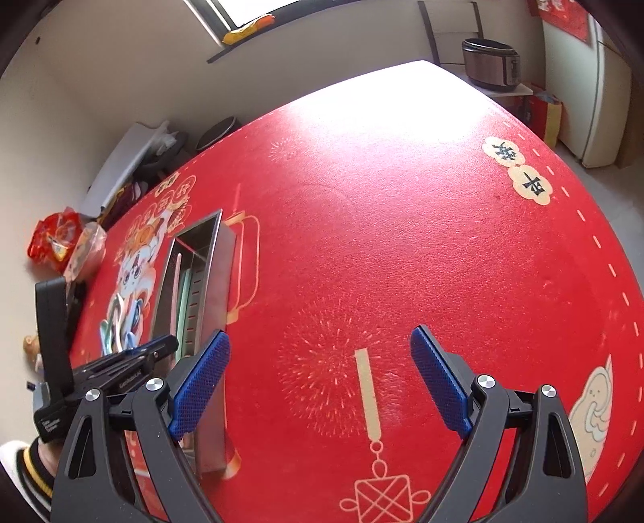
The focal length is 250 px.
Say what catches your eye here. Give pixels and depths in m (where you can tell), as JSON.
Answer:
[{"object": "rice cooker", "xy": [491, 68]}, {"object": "red printed cloth", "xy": [402, 241], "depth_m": 0.206}]

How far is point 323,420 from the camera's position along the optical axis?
6.36 inches

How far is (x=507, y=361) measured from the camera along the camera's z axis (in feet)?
0.42

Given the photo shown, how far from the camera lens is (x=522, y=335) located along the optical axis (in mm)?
129

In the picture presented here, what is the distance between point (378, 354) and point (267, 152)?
0.35 metres

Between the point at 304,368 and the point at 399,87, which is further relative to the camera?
the point at 399,87

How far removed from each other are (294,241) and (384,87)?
1.135ft

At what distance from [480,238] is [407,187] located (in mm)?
91

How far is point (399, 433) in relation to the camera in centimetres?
13.7

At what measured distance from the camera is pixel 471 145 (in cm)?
22.2

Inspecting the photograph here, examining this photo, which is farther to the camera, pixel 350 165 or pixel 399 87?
pixel 399 87

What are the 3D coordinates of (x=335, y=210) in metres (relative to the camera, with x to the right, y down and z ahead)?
(0.019, -0.059, 0.254)

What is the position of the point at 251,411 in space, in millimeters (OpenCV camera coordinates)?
(-57, 126, 186)

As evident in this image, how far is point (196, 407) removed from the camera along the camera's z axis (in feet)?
0.25

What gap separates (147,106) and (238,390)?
143.3cm

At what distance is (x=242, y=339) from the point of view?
0.738ft

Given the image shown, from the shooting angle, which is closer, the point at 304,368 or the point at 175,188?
the point at 304,368

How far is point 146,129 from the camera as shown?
3.144 feet
